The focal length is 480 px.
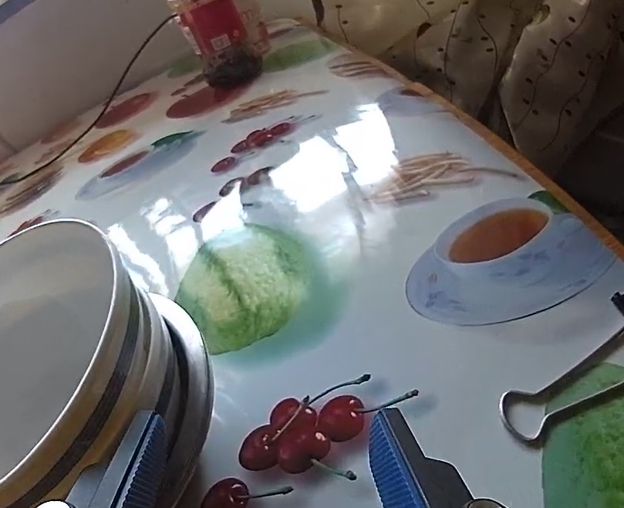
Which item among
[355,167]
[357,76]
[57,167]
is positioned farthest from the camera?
[57,167]

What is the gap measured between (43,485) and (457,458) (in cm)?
12.3

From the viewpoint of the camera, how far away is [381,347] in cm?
18.4

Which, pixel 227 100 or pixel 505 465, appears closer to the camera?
pixel 505 465

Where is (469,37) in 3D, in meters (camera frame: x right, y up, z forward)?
(0.182, 0.247, 0.481)

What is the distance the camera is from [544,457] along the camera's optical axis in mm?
130

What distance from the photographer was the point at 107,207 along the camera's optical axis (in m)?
0.359

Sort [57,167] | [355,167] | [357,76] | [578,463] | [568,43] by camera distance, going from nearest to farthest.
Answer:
[578,463]
[355,167]
[357,76]
[568,43]
[57,167]

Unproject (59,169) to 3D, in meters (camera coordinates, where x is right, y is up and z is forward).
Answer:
(-0.288, 0.104, 0.489)

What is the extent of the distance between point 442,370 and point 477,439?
0.031 meters

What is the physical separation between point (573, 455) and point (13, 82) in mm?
788

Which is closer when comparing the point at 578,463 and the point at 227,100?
the point at 578,463

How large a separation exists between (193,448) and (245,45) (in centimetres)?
43.3

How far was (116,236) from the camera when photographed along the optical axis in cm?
31.6

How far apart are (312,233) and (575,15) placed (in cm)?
40.4

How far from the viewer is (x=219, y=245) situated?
0.880ft

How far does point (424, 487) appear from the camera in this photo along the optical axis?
81 millimetres

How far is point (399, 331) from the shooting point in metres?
0.187

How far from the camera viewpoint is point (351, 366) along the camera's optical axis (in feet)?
0.593

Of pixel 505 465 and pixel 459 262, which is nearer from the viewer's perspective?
pixel 505 465

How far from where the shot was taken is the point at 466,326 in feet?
0.583

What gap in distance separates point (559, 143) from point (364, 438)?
1.519ft

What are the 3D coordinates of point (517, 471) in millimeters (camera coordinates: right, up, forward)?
(67, -67, 130)
